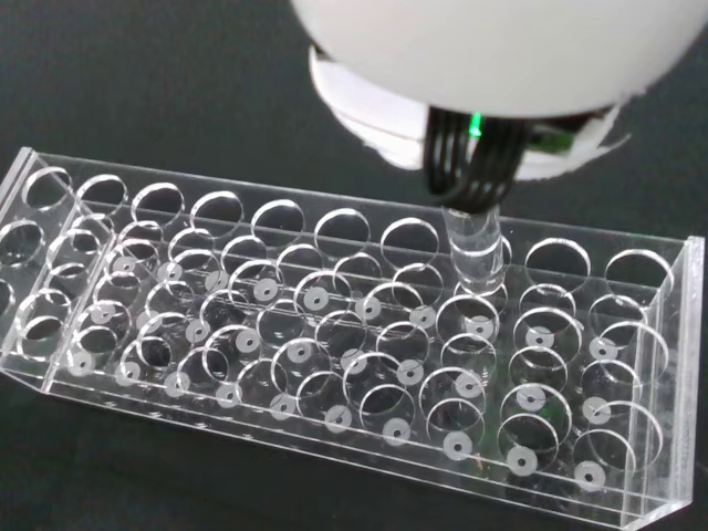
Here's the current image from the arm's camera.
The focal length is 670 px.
the rack at (x=331, y=353) camera distance - 28.3 cm.
distance from camera to the spot at pixel (x=352, y=162) - 33.0 cm.
